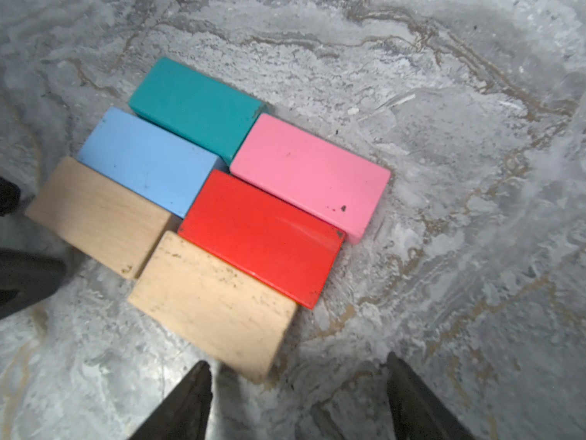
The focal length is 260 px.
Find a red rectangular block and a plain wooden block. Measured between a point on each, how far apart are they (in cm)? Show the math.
Red rectangular block: pixel (246, 226), depth ≈ 9.9 cm
Plain wooden block: pixel (218, 307), depth ≈ 9.3 cm
Offset across the image ≈ 2.8 cm
Depth offset = 9.9 - 9.3 = 0.6 cm
Straight-line distance = √(offset across the image² + depth offset²) = √(2.8² + 0.6²) = 2.9 cm
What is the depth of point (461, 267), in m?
0.104
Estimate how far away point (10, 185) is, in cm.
10.9
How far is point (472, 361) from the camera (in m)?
0.096
